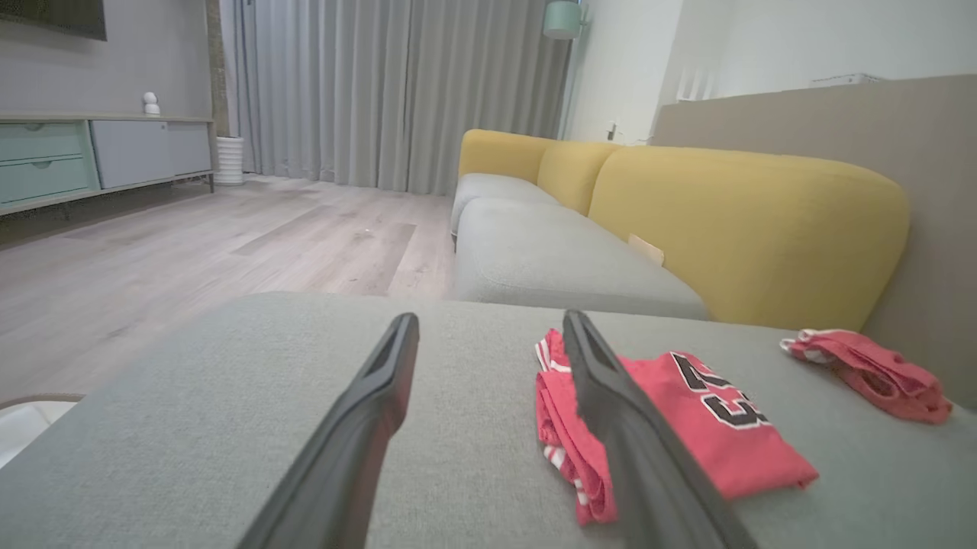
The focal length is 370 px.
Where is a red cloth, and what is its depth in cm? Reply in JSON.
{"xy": [897, 386], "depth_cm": 40.8}
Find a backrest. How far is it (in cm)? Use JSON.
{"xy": [778, 229], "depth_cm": 74.1}
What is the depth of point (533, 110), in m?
3.65
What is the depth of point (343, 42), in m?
3.29
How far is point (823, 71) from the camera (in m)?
1.22
